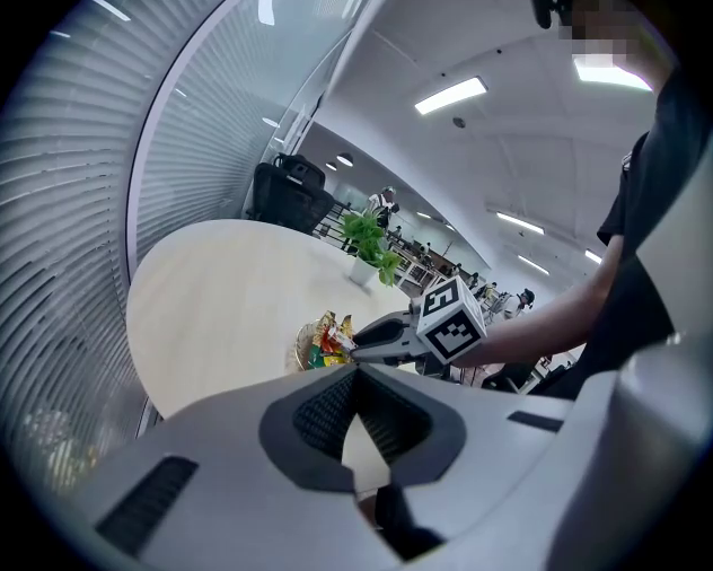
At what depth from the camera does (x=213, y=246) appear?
386mm

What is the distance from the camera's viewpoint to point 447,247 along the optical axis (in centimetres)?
465.4

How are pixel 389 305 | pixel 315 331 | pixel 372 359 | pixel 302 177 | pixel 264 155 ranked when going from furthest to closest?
pixel 264 155
pixel 302 177
pixel 389 305
pixel 315 331
pixel 372 359

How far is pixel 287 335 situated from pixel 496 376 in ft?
5.536

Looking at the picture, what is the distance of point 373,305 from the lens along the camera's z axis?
58.9cm

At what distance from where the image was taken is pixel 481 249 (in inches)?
180.50

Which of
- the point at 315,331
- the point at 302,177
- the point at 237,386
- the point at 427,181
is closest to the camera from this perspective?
the point at 237,386

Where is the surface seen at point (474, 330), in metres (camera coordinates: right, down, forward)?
(0.138, 0.053, 0.174)

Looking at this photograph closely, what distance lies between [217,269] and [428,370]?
1.528ft

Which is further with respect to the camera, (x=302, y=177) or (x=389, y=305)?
(x=302, y=177)

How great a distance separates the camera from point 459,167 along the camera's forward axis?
311.6 cm

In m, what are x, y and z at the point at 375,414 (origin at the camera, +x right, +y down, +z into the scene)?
(0.011, 0.077, 0.087)

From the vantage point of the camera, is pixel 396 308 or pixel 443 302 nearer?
pixel 443 302

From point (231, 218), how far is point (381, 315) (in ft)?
3.950

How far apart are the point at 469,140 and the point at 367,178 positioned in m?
2.464

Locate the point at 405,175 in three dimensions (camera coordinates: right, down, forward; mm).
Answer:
(1107, -2480, 3360)

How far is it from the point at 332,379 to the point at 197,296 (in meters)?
0.322

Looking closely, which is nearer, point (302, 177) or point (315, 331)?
point (315, 331)

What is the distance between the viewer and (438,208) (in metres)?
3.877

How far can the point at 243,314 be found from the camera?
0.280 metres

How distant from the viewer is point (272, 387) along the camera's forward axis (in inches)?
2.86

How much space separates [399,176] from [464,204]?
6.320ft

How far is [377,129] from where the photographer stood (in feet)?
8.738
